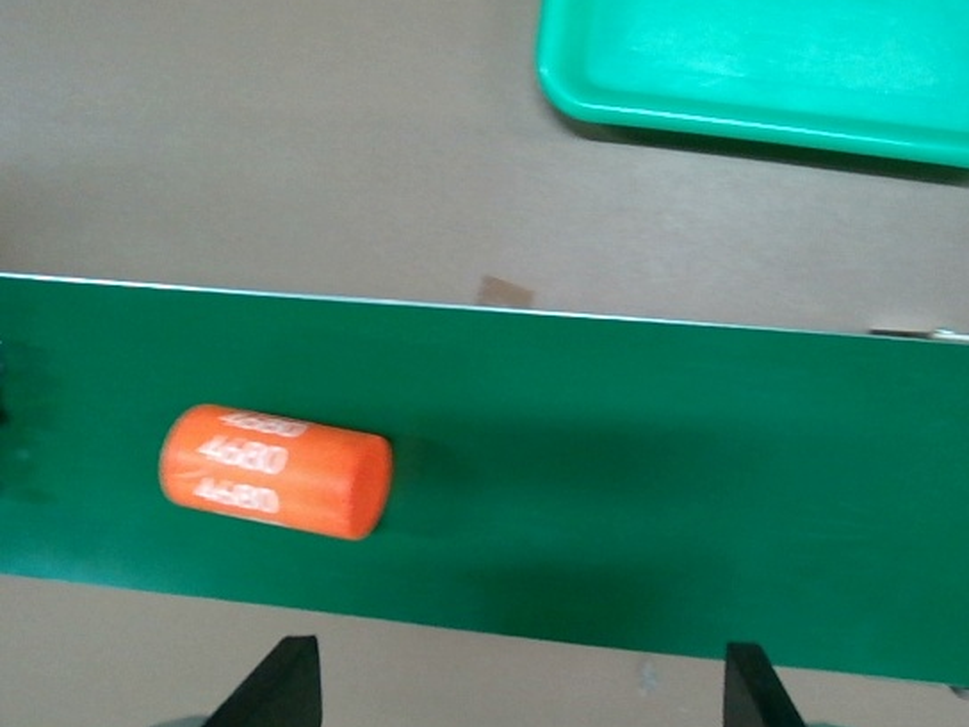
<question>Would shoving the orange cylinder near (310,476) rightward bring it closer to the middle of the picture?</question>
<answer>yes</answer>
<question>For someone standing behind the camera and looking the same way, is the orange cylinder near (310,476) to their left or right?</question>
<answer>left</answer>
